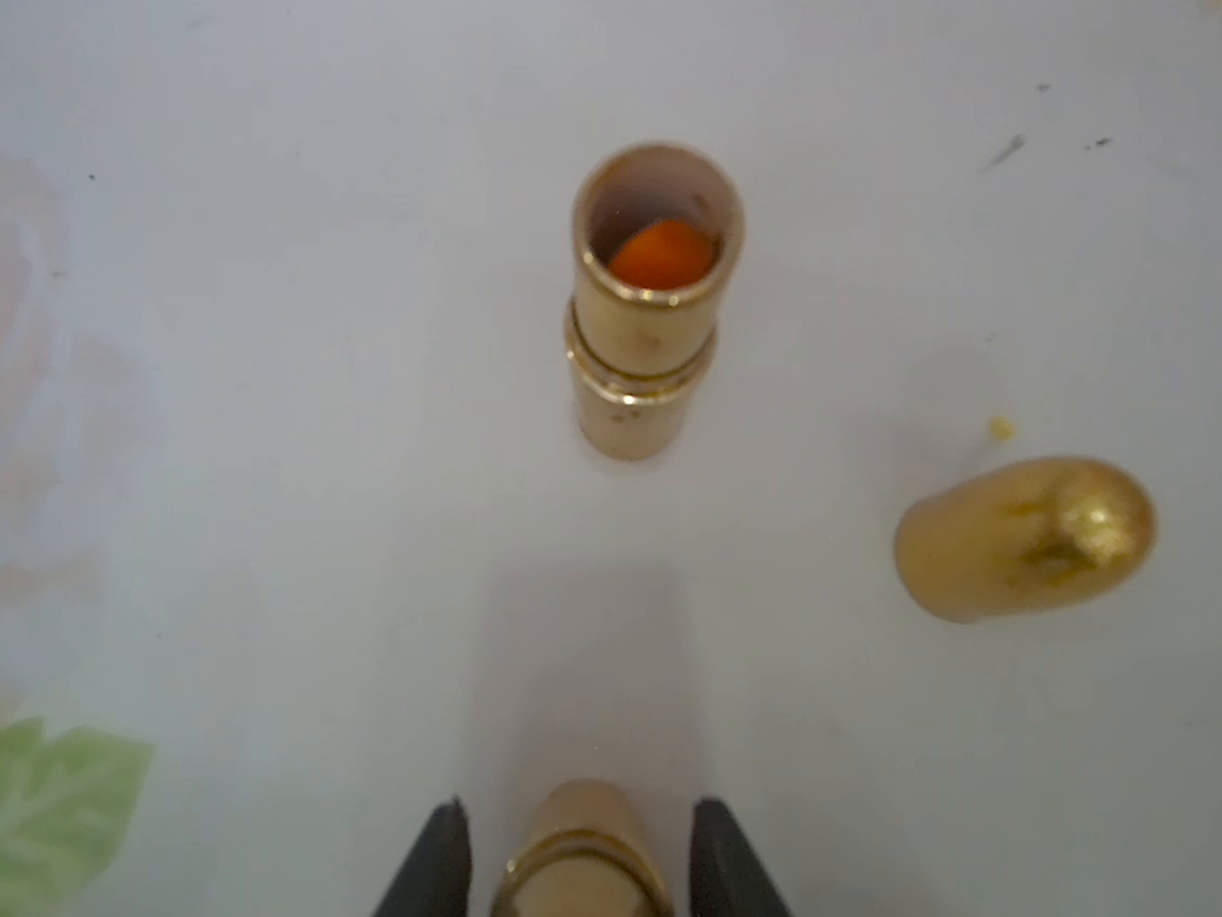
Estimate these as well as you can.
Could you tell me how long the smooth gold bullet-shaped cap at (1036, 535) is in the real world?
1: 6.7 cm 2: 3.7 cm
Answer: 2: 3.7 cm
will need to grip the smooth gold bullet-shaped cap at (1036, 535), how wide is it
Answer: 1.8 cm
Guess how far the smooth gold bullet-shaped cap at (1036, 535) is from the lens.
1: 12.4 cm 2: 8.7 cm
Answer: 2: 8.7 cm
